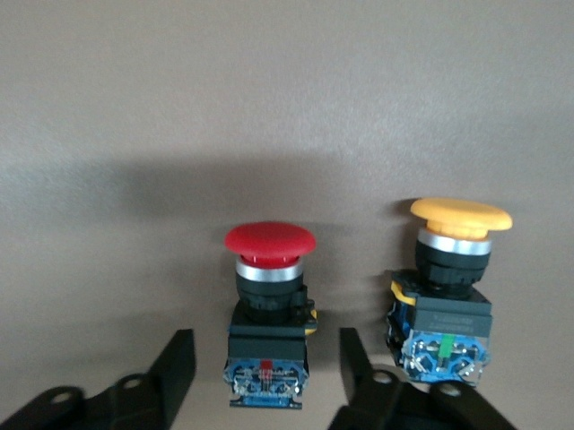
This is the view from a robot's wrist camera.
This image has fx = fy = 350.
The orange-yellow cap located at x=461, y=216 lies at roughly 14 centimeters from the camera.
From the viewpoint of this photo, pixel x=205, y=85 is 16 centimeters away.
Seen from the camera, the red-capped button located at x=269, y=313 lies at a depth of 15 centimeters.
The scene depth at pixel x=21, y=289 is 17 centimeters.
